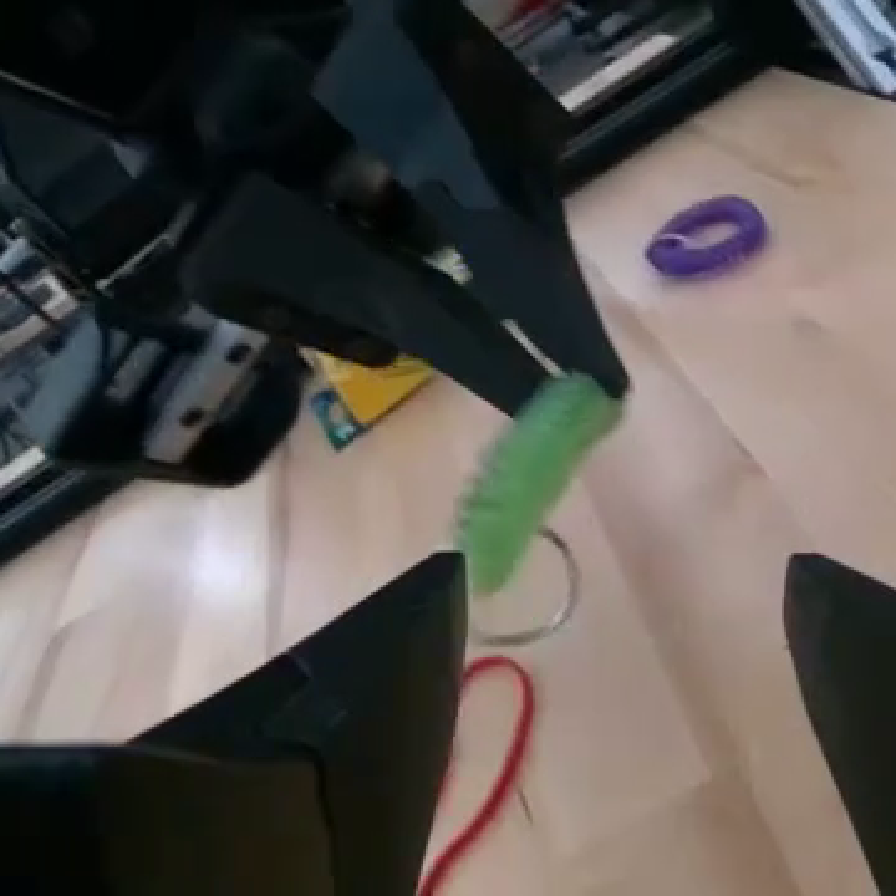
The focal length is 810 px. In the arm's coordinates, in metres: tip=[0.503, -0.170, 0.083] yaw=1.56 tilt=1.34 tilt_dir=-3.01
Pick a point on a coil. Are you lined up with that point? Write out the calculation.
Coil: pixel (533, 474)
Spot straight below the gripper: (844, 880)
Error right in the image ~ -0.009 m
Error up in the image ~ 0.020 m
Image right, in the arm's axes = (cos(yaw), sin(yaw)) = (cos(1.56), sin(1.56)) = (0.011, 1.000)
Image up, in the arm's axes = (-sin(yaw), cos(yaw)) = (-1.000, 0.011)
Move = error right * image right + error up * image up = -0.009 * (0.011, 1.000) + 0.020 * (-1.000, 0.011) = (-0.020, -0.009) m
New position = tip + move = (0.503, -0.170) + (-0.020, -0.009) = (0.483, -0.179) m
Distance to move = sqrt((-0.020)**2 + (-0.009)**2) = 0.022 m
Lined up (within 0.02 m)? 0.022 >= 0.02, so no
